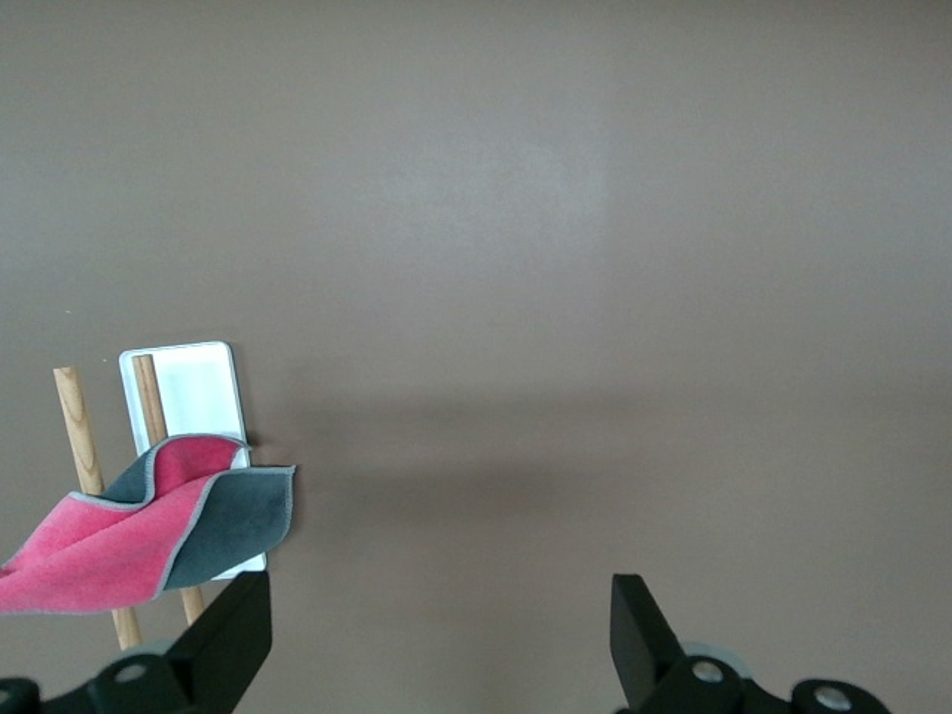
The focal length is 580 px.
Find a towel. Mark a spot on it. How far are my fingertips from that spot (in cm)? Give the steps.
Where the fingertips would meet: pixel (444, 581), depth ≈ 16.4 cm
Towel: pixel (183, 516), depth ≈ 45.8 cm
Forward = object depth - fingertip depth = 45.8 - 16.4 = 29.4 cm
Right of the fingertips ≈ -22.7 cm
Down from the fingertips ≈ 6.0 cm
Total distance = √(forward² + right² + down²) = √(29.4² + (-22.7)² + 6.0²) = 37.6 cm
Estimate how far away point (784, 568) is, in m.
0.586
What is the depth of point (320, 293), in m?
0.545
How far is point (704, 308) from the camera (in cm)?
54.6
